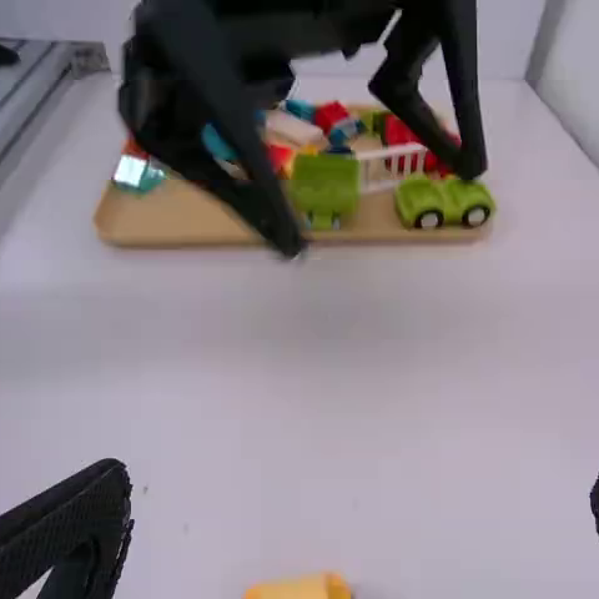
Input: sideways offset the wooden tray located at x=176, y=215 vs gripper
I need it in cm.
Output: The left/right gap between the gripper fingers and the wooden tray located at x=176, y=215 measures 18.3cm left.
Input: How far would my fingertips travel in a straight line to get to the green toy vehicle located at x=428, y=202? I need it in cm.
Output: The gap from the gripper tips to the green toy vehicle located at x=428, y=202 is around 39.6cm.
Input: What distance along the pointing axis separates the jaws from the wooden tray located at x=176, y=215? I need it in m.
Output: The approach depth from the fingertips to the wooden tray located at x=176, y=215 is about 0.393m.
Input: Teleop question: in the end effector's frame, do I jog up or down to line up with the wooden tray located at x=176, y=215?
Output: In the tool frame, the vertical direction toward the wooden tray located at x=176, y=215 is down.
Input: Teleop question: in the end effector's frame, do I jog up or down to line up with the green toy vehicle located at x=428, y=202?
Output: For pointing at the green toy vehicle located at x=428, y=202, the required vertical shift in the gripper's frame is down.
